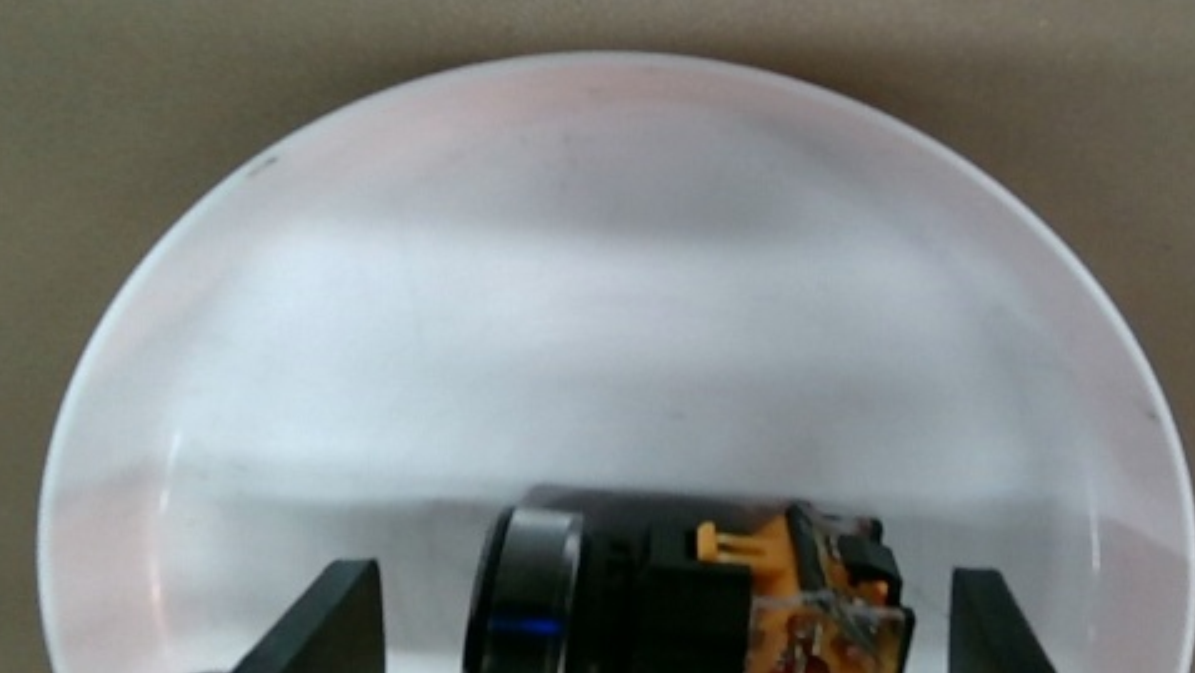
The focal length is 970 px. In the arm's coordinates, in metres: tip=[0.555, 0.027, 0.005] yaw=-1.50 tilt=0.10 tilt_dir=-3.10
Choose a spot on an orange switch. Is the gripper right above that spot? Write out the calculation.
Orange switch: pixel (683, 649)
Where the gripper would land: (675, 591)
Error right in the image ≈ 0.002 m
Error up in the image ≈ 0.003 m
Image right, in the arm's axes = (cos(yaw), sin(yaw)) = (cos(-1.50), sin(-1.50)) = (0.071, -0.997)
Image up, in the arm's axes = (-sin(yaw), cos(yaw)) = (0.997, 0.071)
Move = error right × image right + error up × image up = 0.002 × (0.071, -0.997) + 0.003 × (0.997, 0.071) = (0.003, -0.002) m
Goal = tip + move = (0.555, 0.027) + (0.003, -0.002) = (0.558, 0.025) m
Length of the move = √(0.003² + (-0.002)²) = 0.004 m
Lined up (within 0.02 m)? 0.004 < 0.02, so yes
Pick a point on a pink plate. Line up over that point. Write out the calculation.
Pink plate: pixel (636, 286)
Where the gripper would land: (675, 591)
Error right in the image ≈ -0.005 m
Error up in the image ≈ 0.053 m
Image right, in the arm's axes = (cos(yaw), sin(yaw)) = (cos(-1.50), sin(-1.50)) = (0.071, -0.997)
Image up, in the arm's axes = (-sin(yaw), cos(yaw)) = (0.997, 0.071)
Move = error right × image right + error up × image up = -0.005 × (0.071, -0.997) + 0.053 × (0.997, 0.071) = (0.052, 0.009) m
Goal = tip + move = (0.555, 0.027) + (0.052, 0.009) = (0.607, 0.036) m
Length of the move = √(0.052² + 0.009²) = 0.053 m
Lined up already (within 0.02 m)? 0.053 ≥ 0.02, so no
